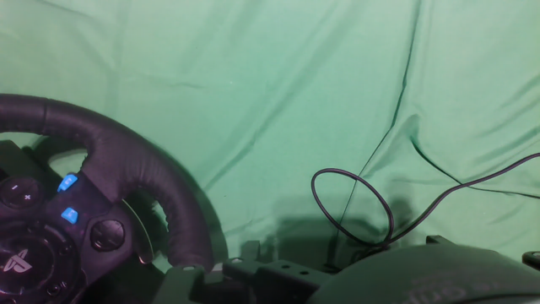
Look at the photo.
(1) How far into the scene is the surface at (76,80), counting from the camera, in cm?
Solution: 42.2 centimeters
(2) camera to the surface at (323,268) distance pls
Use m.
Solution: 0.427 meters
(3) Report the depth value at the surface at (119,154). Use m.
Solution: 0.330 meters
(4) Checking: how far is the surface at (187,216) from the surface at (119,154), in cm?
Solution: 8.0 centimeters
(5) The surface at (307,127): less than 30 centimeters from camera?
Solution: no
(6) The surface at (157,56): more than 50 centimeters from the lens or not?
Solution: no
